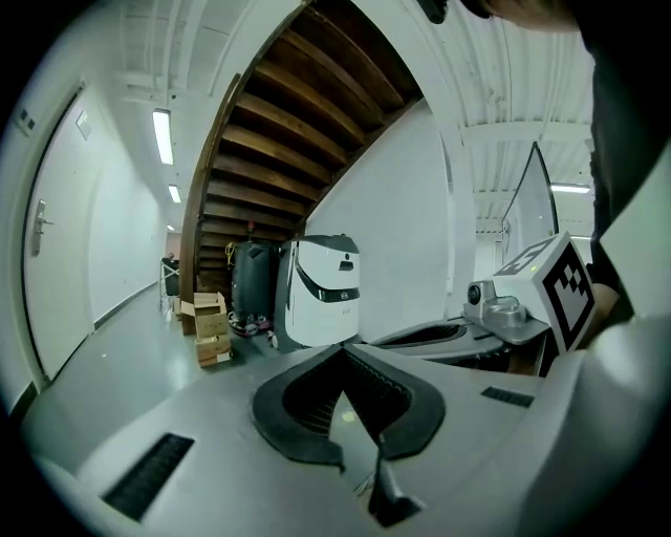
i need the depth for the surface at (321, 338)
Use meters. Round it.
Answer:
~1.08 meters
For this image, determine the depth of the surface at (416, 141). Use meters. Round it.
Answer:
~1.14 meters
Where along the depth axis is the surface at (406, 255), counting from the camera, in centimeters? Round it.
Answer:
~122 centimeters
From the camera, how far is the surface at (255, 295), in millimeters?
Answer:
~1596 millimeters
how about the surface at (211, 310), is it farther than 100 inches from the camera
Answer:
no
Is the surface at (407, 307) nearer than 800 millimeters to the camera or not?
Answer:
no
